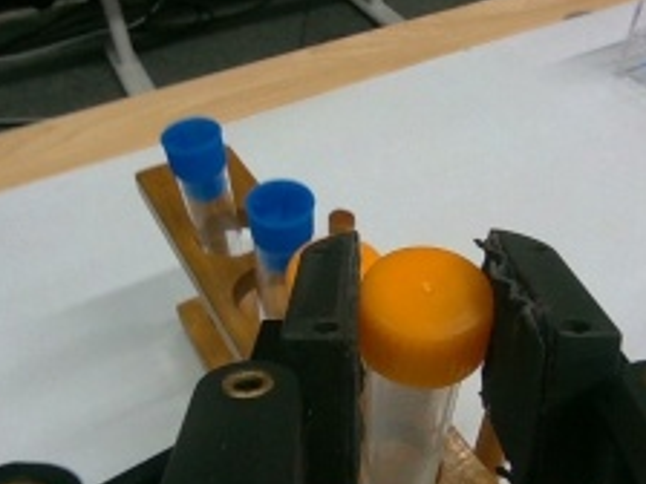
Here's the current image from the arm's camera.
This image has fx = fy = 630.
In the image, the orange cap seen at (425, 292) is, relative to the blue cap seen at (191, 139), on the right.
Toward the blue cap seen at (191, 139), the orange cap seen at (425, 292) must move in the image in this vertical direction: up.
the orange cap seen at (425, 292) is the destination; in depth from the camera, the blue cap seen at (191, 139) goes closer
